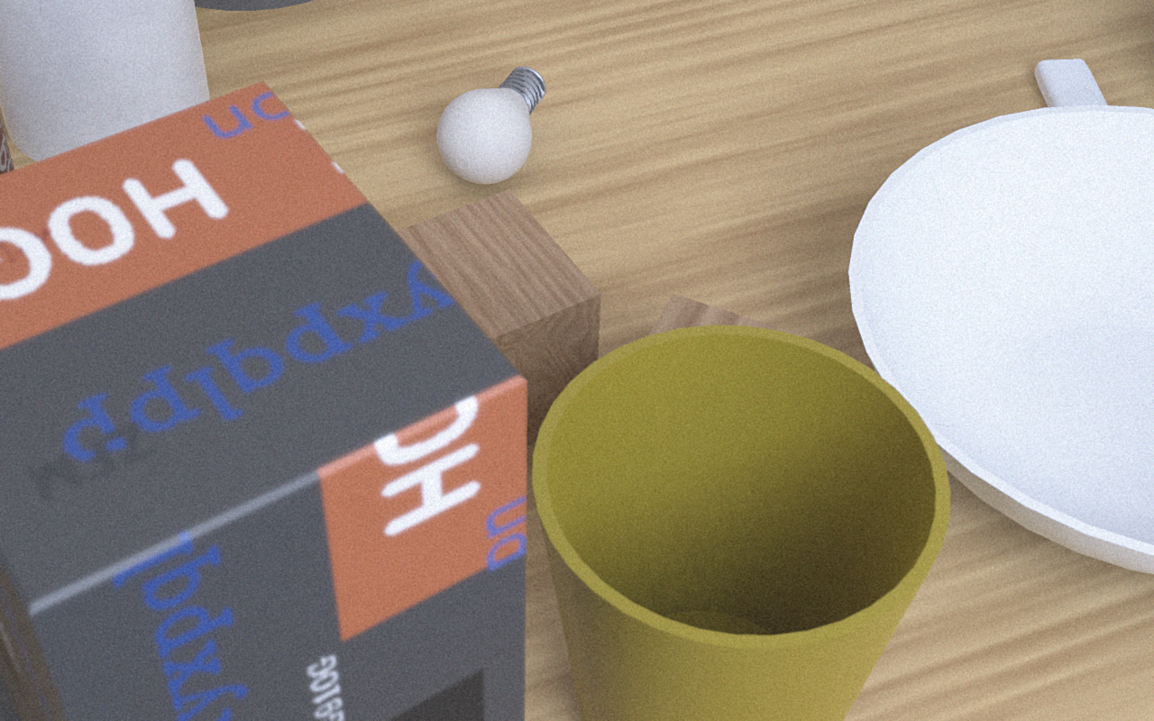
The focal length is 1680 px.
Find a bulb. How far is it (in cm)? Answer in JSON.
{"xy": [490, 128], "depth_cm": 52.9}
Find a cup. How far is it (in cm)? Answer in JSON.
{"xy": [733, 524], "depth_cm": 41.3}
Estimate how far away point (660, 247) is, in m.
0.533
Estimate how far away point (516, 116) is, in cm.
53.5
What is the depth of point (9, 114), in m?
0.548
